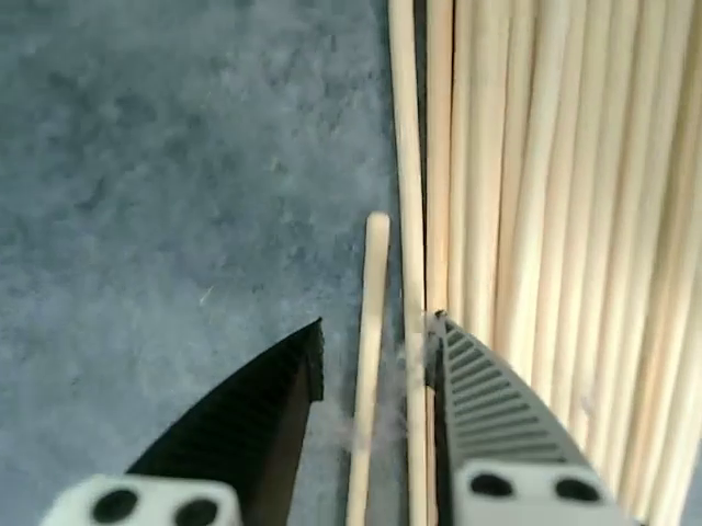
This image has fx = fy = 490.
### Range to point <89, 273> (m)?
0.138 meters

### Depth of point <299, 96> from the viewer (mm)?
120 millimeters

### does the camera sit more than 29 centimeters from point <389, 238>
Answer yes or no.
no

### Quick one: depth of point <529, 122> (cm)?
11.8 centimeters

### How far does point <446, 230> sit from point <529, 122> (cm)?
3.2 centimeters

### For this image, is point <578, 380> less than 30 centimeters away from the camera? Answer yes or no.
yes

